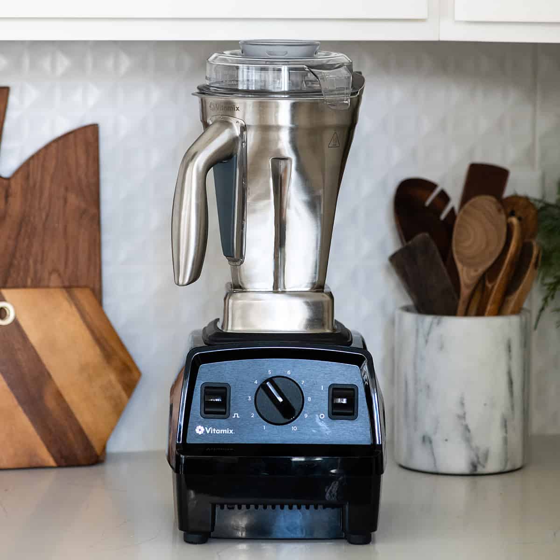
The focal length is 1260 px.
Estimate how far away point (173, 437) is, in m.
1.13
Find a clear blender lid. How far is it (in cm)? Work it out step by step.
Location: (282, 72)
Edge pixels: (206, 65), (352, 76)
Span in the image = sqrt((352 - 206)^2 + (76 - 65)^2) = 146 px
Actual span ≈ 13.4 cm
Distance from the camera = focal length * actual span / span in the image = 1260 * 13.4 / 146 = 115.6 cm
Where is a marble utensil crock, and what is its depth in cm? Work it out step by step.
Location: (461, 391)
Edge pixels: (459, 317), (463, 473)
Span in the image = sqrt((463 - 459)^2 + (473 - 317)^2) = 156 px
Actual span ≈ 16.6 cm
Distance from the camera = focal length * actual span / span in the image = 1260 * 16.6 / 156 = 134.1 cm
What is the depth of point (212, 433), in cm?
112.5
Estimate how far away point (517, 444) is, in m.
1.36
